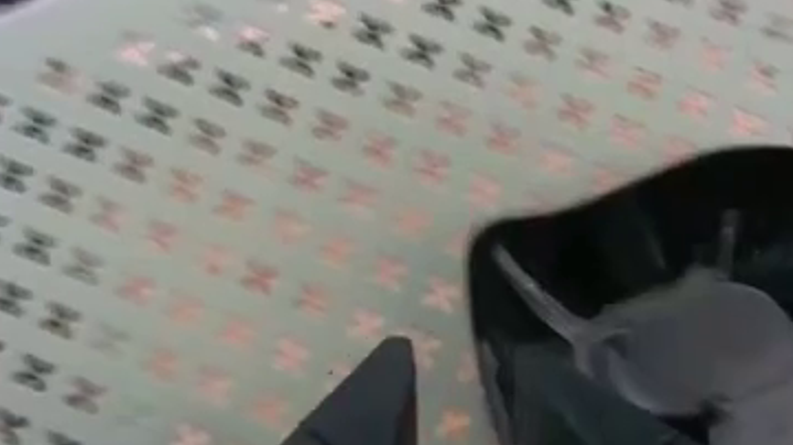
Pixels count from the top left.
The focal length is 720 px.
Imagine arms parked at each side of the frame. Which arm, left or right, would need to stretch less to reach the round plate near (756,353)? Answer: Right.
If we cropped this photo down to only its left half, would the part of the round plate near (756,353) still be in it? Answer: No.
